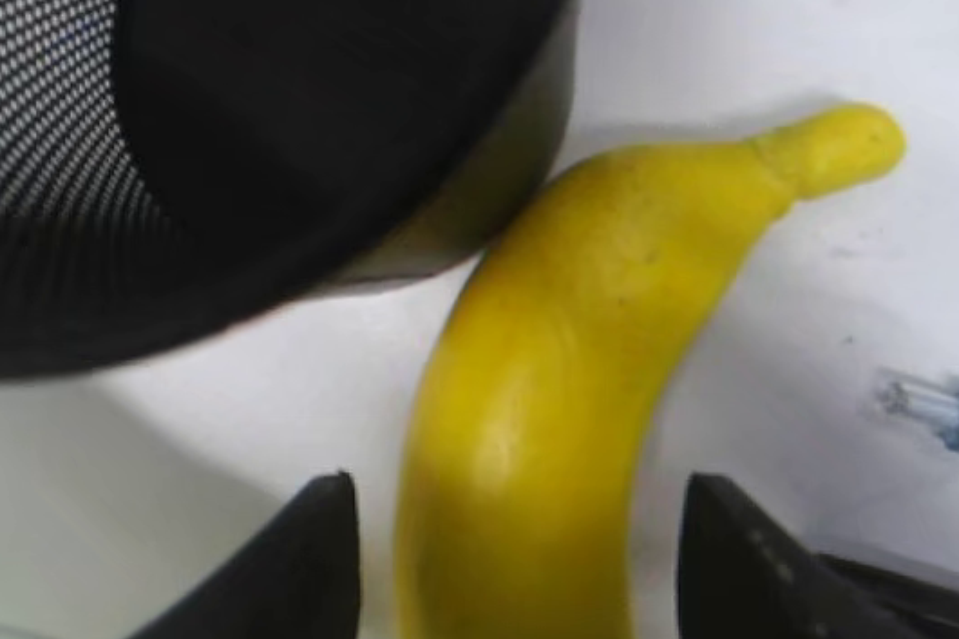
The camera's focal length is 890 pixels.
Report the depth value at the banana seen at 554,406.
[1] 0.06 metres
[2] 0.12 metres
2
Tell me the sideways offset of the pen holder seen at 192,96 relative to the end effector.
[1] right by 0.05 metres
[2] left by 0.05 metres
2
Tell me if the tool tip is pointed at the banana seen at 554,406 with no more than 0.04 metres of miss.
[1] Yes
[2] No
1
Could you estimate how far the pen holder seen at 192,96 is from the camera?
[1] 0.03 metres
[2] 0.33 metres
[3] 0.15 metres
[4] 0.07 metres
3
